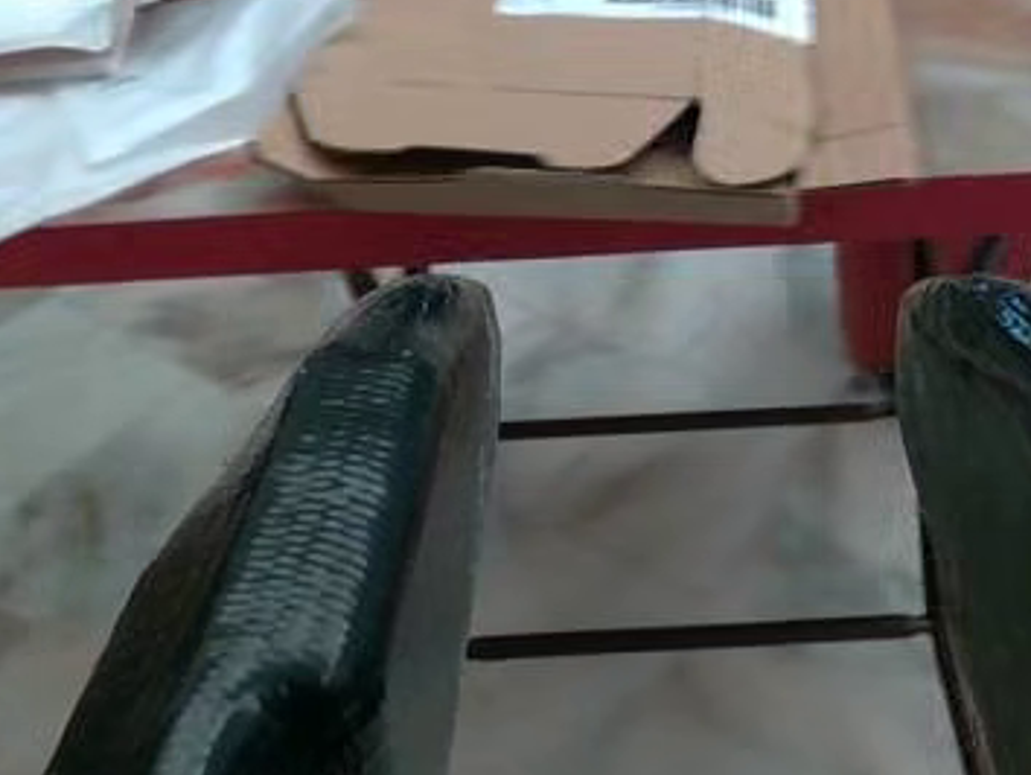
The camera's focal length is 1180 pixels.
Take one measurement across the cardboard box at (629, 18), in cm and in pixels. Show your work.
Real size ≈ 16.1 cm
Opposite edges: (363, 10), (893, 26)
Apparent size = √((893 − 363)² + (26 − 10)²) = 530 px
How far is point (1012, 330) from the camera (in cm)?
8.2
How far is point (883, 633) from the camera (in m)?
1.02
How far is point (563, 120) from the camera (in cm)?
29.6
